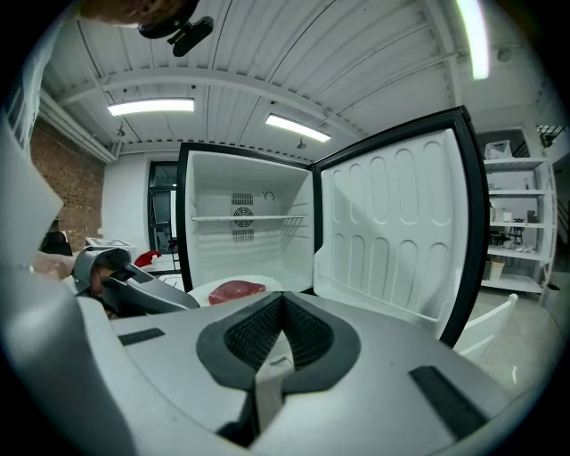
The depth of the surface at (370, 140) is 0.246 meters.
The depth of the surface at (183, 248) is 0.262 meters.
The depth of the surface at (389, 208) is 0.240 meters.
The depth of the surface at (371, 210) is 0.277 meters.
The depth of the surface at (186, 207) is 0.264 meters.
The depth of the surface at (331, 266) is 0.383 meters.
